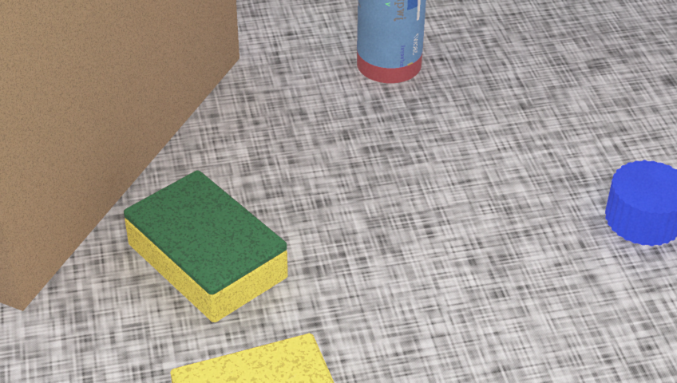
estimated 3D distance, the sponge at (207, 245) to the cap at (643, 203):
293mm
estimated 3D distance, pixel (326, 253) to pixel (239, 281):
78mm
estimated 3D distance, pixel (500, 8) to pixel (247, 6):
217mm
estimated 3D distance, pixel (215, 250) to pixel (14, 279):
127mm
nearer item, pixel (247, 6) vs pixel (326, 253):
Pixel (326, 253)
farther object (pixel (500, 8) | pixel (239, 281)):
Pixel (500, 8)
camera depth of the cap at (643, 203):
811mm
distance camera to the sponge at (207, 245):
775mm
